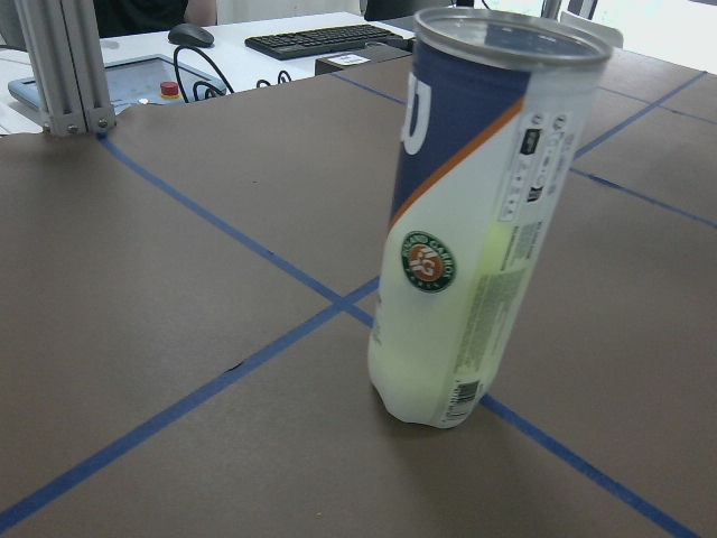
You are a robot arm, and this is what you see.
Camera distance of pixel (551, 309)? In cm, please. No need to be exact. 41 cm.
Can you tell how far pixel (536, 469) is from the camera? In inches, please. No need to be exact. 11 in.
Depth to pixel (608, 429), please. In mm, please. 320 mm.
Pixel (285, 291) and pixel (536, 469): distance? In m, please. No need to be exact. 0.21 m.
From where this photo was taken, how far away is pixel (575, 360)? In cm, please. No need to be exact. 37 cm.
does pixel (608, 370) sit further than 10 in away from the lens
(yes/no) Yes.
